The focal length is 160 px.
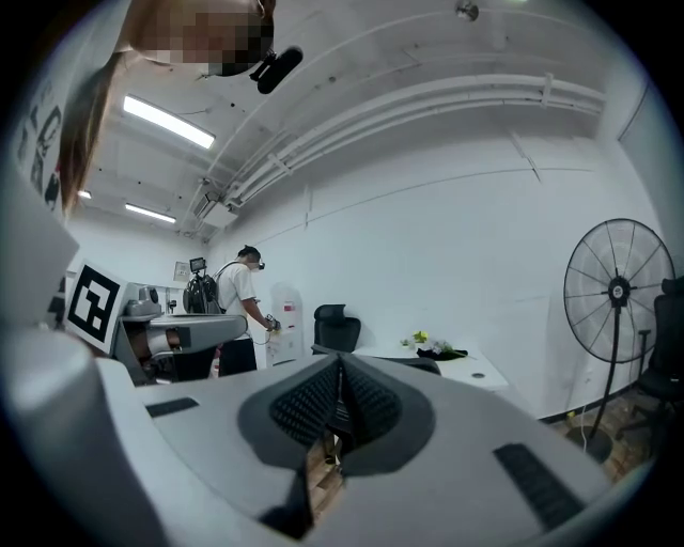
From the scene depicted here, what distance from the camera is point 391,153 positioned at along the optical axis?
1587mm

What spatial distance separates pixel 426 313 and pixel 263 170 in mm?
2440

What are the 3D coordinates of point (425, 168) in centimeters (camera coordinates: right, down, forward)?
(83.1, -104.7, 134.9)

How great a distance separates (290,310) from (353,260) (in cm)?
87.9

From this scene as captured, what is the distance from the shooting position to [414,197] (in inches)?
53.69

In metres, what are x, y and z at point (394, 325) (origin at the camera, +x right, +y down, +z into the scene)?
(0.425, 0.440, 1.255)

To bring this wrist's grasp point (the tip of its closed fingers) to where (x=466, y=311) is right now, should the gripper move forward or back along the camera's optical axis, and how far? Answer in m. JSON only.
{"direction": "forward", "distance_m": 0.891}

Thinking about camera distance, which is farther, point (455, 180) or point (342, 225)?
point (342, 225)

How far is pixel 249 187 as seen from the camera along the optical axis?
7.291 ft

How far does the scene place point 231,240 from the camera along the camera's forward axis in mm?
3360

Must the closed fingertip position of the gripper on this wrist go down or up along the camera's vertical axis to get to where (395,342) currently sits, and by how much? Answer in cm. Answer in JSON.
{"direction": "down", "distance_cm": 52.5}

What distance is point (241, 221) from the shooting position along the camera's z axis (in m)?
3.274

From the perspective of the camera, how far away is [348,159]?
190.3 cm

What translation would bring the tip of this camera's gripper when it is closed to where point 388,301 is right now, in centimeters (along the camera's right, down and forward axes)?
(38.9, 19.9, 121.4)

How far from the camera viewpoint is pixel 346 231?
65.91 inches

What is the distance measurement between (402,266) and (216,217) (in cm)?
371.5

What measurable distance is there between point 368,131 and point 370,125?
0.093m

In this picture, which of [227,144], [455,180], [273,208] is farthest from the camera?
[273,208]

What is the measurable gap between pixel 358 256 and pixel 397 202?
0.655 meters

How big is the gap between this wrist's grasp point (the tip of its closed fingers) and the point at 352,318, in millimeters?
1305

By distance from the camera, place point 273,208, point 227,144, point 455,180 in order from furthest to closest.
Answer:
point 273,208
point 227,144
point 455,180

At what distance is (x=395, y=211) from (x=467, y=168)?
83.7cm

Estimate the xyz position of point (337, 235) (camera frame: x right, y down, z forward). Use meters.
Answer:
(-0.068, -0.401, 1.733)

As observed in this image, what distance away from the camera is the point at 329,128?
1.290m

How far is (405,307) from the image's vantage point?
48.85 inches

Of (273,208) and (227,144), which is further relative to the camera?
(273,208)
